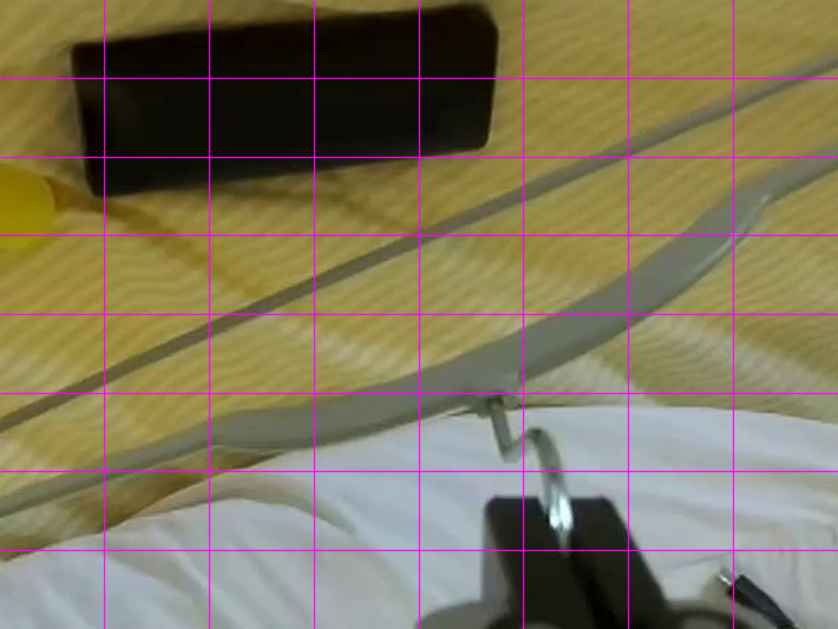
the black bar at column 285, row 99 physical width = 6 centimetres
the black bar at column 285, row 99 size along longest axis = 16 centimetres
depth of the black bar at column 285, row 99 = 45 centimetres
